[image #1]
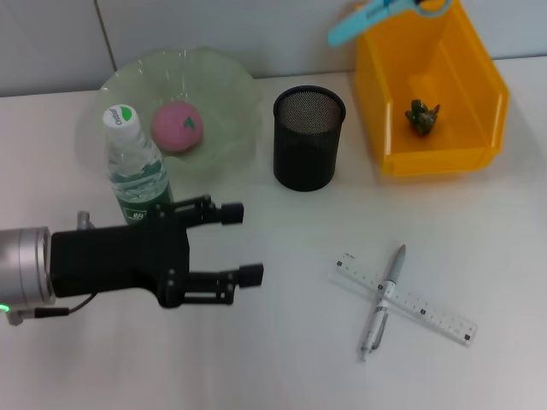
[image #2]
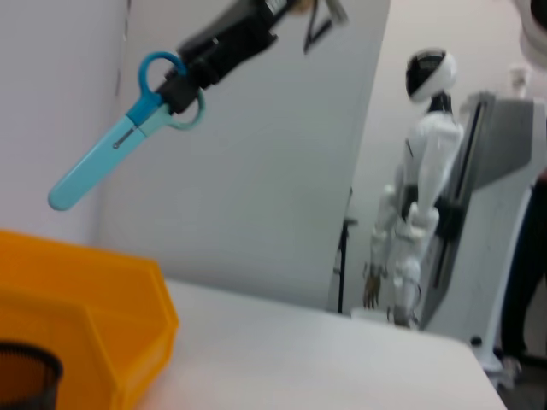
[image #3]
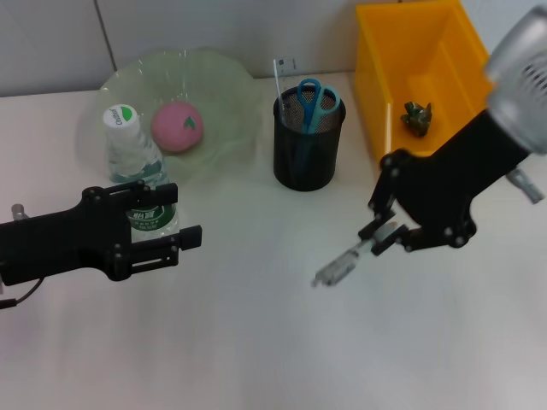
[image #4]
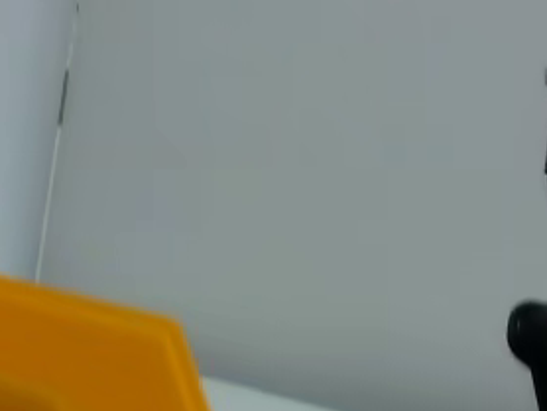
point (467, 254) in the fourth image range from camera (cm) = 89
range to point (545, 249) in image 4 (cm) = 88
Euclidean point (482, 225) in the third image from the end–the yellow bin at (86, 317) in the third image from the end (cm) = 185
